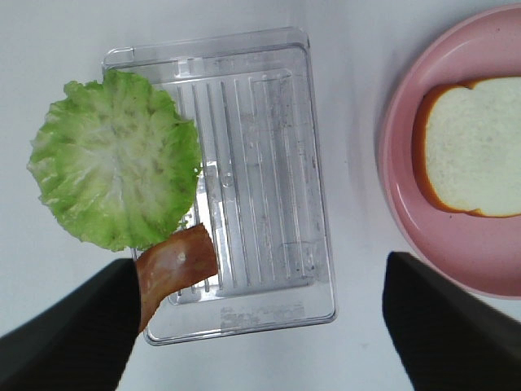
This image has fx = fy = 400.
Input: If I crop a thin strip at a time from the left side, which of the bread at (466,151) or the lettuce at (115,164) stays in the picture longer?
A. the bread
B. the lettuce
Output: A
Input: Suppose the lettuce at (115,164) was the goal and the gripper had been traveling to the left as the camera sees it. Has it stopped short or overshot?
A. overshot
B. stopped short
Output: B
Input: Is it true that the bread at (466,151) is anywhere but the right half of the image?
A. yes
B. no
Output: B
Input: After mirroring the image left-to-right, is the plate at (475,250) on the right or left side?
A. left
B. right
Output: A
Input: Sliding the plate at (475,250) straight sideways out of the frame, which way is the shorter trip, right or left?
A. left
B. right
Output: B
